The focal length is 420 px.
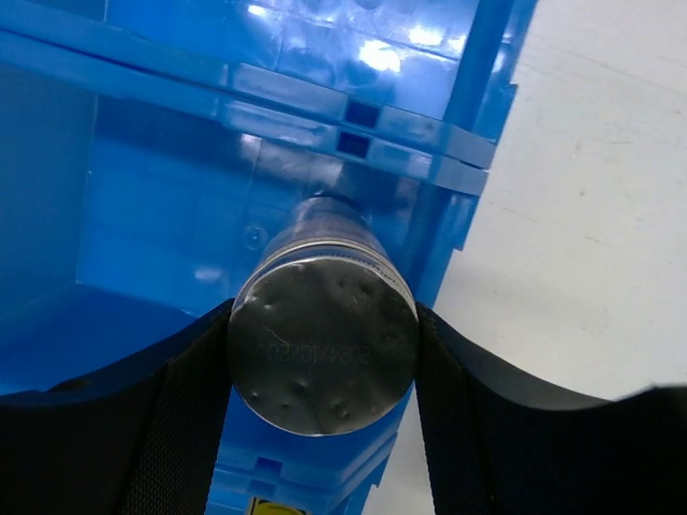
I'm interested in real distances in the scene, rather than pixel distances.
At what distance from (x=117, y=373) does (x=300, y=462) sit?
0.123 meters

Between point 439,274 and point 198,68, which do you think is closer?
point 198,68

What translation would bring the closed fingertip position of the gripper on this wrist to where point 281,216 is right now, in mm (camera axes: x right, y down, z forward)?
(-33, -47, 116)

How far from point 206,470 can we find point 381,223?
0.601 ft

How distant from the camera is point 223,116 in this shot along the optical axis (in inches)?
5.81

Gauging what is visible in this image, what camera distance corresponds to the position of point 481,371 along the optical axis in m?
0.085

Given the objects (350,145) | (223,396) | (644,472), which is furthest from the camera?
(350,145)

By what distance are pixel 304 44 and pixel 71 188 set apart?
0.162 meters

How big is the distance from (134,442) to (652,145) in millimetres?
301

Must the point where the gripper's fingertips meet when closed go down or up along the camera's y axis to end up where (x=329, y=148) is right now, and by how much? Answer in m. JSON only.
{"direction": "up", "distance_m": 0.057}

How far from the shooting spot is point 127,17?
0.239m

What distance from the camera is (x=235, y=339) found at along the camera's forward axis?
0.117 meters

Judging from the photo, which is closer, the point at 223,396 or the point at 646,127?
the point at 223,396

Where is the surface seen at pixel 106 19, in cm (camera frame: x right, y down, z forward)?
(-13.6, -14.0, 23.9)

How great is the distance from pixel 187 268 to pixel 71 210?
0.076 m

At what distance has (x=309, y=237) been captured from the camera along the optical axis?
0.422 ft

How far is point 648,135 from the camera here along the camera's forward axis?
0.814 ft

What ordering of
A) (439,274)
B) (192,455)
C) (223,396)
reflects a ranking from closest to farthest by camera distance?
(192,455) → (223,396) → (439,274)

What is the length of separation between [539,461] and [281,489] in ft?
0.522

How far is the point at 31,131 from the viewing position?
8.12 inches

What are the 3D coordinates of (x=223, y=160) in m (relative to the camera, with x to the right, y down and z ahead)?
(-0.074, -0.063, 0.257)

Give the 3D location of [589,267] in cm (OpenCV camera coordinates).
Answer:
(15.9, 0.2, 27.0)

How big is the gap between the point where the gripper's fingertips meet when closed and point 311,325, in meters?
0.034

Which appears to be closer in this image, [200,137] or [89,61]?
[89,61]

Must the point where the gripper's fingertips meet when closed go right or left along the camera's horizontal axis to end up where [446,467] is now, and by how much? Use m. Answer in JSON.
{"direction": "right", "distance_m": 0.030}

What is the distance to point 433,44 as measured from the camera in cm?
23.7

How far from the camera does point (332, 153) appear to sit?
15.0 centimetres
